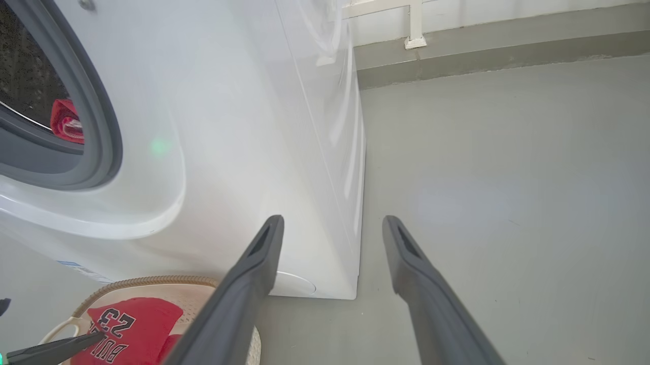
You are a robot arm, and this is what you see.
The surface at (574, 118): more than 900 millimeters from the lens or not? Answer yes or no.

no

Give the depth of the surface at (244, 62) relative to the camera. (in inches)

5.0

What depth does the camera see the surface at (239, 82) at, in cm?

13.6

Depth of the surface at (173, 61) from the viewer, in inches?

5.2

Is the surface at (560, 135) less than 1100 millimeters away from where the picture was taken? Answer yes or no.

yes

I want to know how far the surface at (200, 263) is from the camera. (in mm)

345

